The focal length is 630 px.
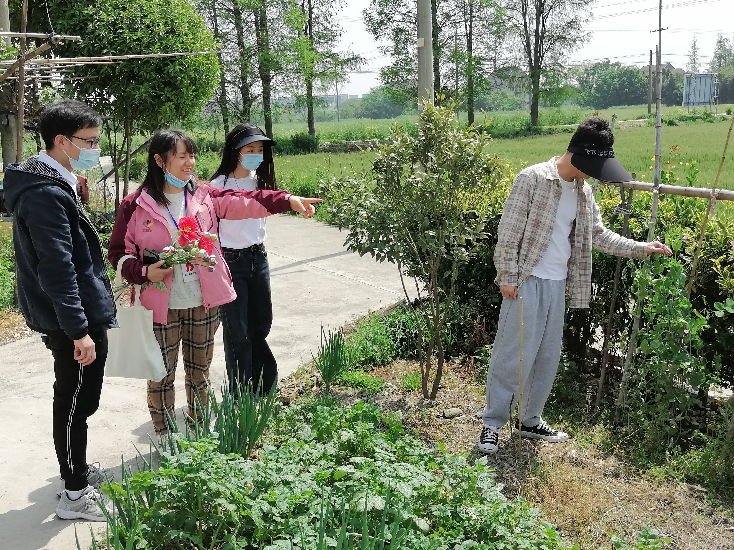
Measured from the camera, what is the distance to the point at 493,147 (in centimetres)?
2578

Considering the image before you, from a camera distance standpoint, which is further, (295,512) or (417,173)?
(417,173)

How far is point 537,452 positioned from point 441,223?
1464 mm

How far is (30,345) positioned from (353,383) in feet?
9.12

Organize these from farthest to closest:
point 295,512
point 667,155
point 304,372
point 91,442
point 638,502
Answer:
point 667,155, point 304,372, point 91,442, point 638,502, point 295,512

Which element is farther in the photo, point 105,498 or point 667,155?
point 667,155

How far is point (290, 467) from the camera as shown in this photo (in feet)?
7.84

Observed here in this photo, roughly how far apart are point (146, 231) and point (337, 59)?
115 feet

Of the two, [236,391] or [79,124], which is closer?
[79,124]

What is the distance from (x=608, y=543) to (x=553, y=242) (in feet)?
4.58

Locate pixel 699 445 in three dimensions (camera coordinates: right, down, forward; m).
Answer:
(1.74, 0.90, 3.33)

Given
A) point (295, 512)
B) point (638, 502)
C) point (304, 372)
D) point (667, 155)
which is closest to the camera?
point (295, 512)

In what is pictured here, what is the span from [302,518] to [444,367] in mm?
2570

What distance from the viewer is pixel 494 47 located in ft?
141

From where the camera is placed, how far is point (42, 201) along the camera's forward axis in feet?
7.98

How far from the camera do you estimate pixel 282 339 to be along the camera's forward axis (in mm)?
5164

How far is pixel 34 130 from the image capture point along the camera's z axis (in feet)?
24.2

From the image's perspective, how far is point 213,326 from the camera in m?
3.28

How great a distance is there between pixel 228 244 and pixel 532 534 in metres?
2.13

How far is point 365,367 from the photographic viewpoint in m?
4.52

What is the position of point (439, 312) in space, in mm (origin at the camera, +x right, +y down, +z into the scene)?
(473, 244, 4137)

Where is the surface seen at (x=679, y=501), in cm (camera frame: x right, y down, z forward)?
(141, 103, 287)

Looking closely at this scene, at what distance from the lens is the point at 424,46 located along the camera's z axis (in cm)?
652
